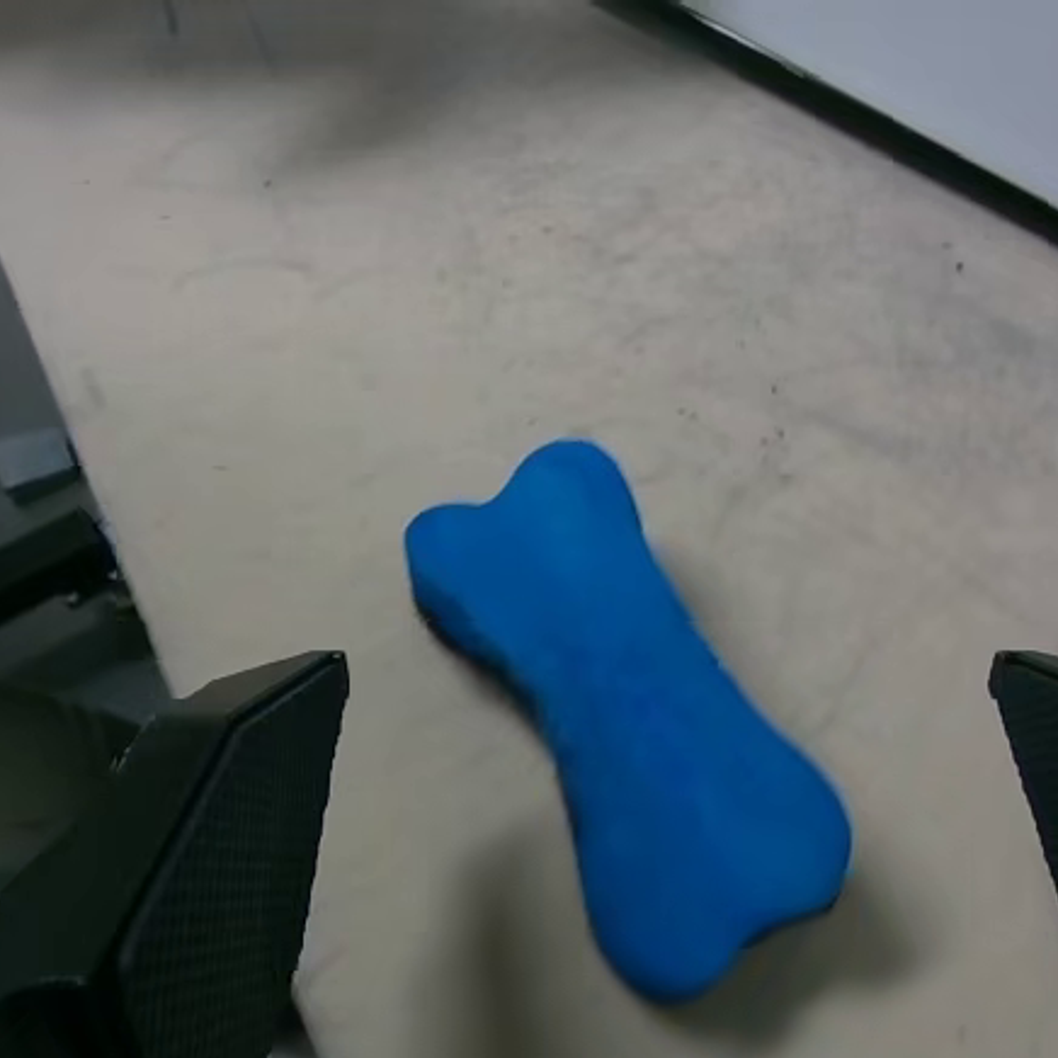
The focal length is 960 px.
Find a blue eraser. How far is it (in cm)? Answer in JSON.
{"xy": [709, 831], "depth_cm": 11.4}
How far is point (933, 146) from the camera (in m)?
0.214
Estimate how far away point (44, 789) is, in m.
0.346
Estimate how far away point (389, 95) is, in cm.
22.2
